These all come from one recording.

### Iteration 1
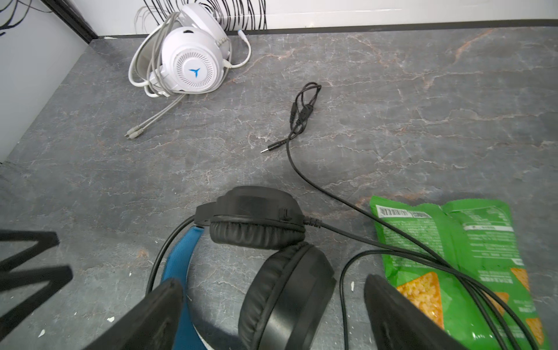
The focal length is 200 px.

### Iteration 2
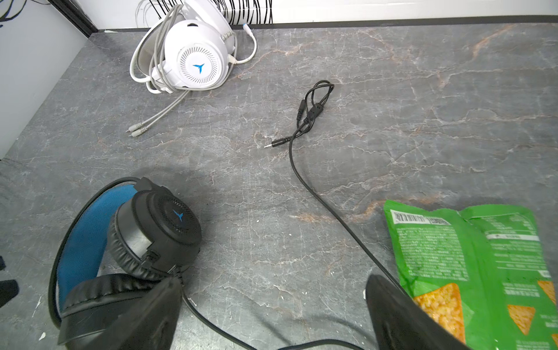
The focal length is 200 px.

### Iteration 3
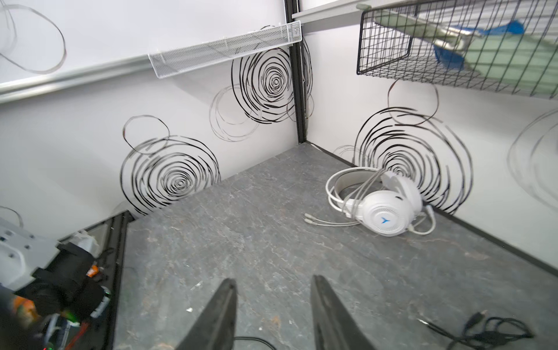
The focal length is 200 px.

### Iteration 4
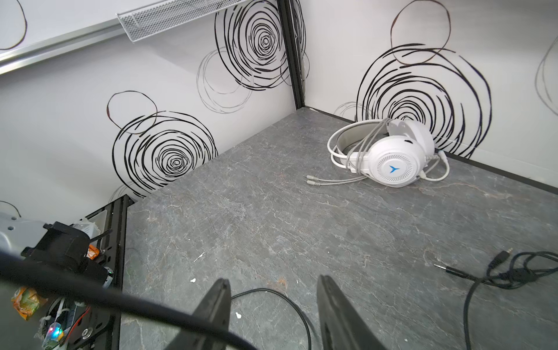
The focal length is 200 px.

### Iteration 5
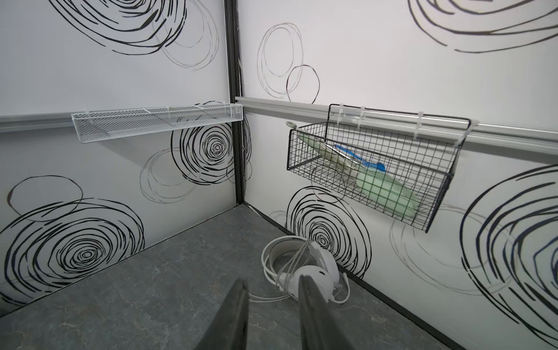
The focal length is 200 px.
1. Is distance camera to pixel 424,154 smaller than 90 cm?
Yes
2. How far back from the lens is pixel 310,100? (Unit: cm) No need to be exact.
57 cm
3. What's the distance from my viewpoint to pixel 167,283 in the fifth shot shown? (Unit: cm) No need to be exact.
53 cm
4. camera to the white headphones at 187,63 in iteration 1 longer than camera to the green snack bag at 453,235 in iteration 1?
Yes
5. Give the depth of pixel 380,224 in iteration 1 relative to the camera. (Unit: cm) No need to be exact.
21 cm
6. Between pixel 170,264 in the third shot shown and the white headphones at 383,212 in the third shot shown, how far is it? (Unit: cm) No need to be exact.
50 cm
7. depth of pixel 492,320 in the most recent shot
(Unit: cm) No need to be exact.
39 cm
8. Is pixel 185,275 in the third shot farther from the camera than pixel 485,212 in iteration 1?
Yes
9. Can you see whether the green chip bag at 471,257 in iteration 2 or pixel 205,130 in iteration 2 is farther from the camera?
Pixel 205,130 in iteration 2
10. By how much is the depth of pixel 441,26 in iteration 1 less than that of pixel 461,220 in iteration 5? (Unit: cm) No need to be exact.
7 cm
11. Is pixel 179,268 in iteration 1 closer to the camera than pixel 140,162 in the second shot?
Yes
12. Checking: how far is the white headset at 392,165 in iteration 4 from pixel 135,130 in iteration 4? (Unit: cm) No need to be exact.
70 cm
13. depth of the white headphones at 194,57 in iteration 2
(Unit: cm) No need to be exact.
30 cm
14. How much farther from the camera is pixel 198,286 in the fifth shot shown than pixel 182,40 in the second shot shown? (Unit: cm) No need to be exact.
23 cm
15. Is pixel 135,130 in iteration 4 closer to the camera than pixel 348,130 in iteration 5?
No
